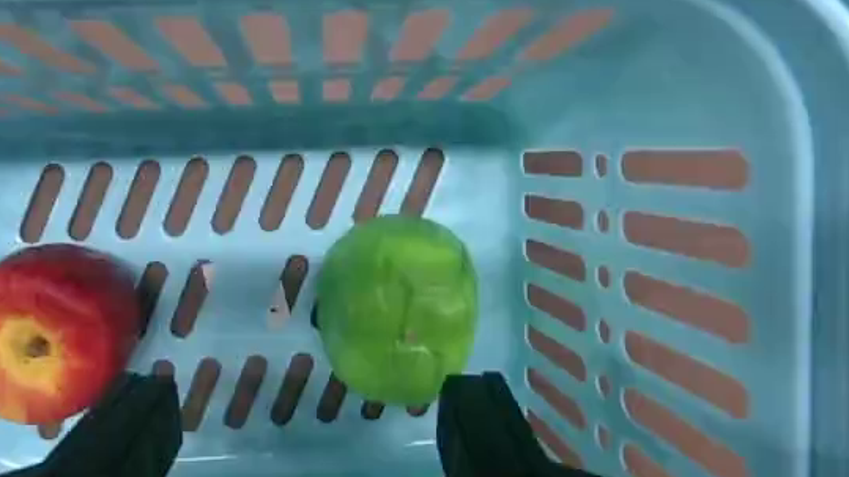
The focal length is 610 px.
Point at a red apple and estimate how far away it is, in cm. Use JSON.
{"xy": [35, 331], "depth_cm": 22.0}
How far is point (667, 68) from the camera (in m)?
0.155
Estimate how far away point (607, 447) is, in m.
0.215
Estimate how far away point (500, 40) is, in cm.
16.5
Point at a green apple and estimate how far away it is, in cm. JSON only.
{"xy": [394, 304], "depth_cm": 21.8}
